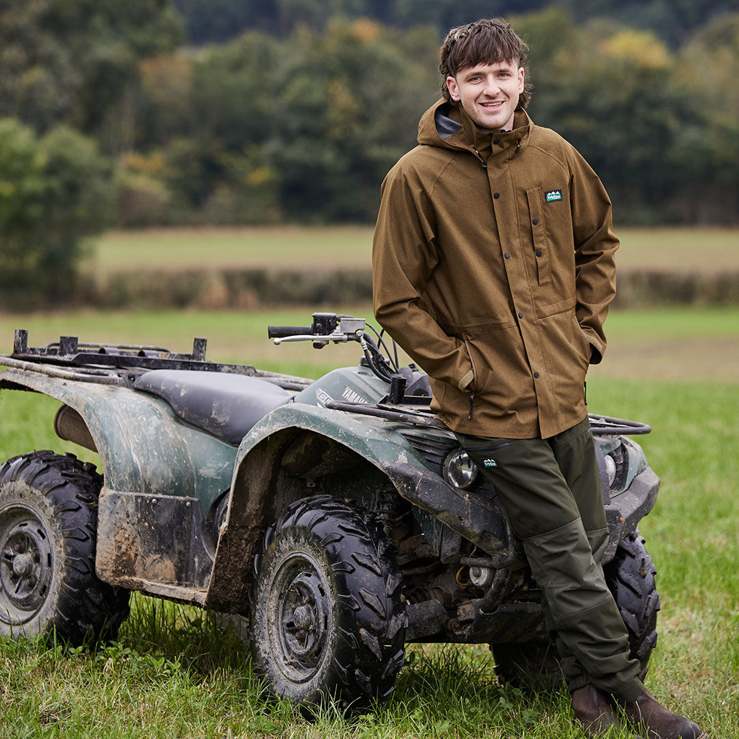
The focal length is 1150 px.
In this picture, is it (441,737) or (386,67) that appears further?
(386,67)

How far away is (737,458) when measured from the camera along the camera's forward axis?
10.2m

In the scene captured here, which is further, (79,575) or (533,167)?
(79,575)

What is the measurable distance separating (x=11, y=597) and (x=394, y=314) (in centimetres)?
217

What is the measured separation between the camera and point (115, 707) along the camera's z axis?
381cm

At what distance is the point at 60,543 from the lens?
4387mm

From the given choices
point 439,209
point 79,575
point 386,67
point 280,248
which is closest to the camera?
point 439,209

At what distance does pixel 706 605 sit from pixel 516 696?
182cm

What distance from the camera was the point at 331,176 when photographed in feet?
221

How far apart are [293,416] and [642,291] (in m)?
50.1

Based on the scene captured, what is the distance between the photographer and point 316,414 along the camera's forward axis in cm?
363

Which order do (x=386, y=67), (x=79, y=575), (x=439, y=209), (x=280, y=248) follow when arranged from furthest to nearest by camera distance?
(x=386, y=67) → (x=280, y=248) → (x=79, y=575) → (x=439, y=209)

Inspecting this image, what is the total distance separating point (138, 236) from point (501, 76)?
200 ft

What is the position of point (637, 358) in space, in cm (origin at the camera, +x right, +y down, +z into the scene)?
(627, -26, 2702)

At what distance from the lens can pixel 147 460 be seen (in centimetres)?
438

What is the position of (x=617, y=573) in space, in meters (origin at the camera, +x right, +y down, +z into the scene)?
(0.83, 0.68, 3.88)

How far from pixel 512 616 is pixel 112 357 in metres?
2.38

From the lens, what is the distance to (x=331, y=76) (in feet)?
240

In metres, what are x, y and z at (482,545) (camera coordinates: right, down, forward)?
(0.33, 0.52, 3.43)

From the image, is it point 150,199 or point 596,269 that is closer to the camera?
point 596,269

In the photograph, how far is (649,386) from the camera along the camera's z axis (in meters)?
17.2

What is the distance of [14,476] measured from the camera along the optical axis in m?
4.64

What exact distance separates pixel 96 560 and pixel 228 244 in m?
59.1
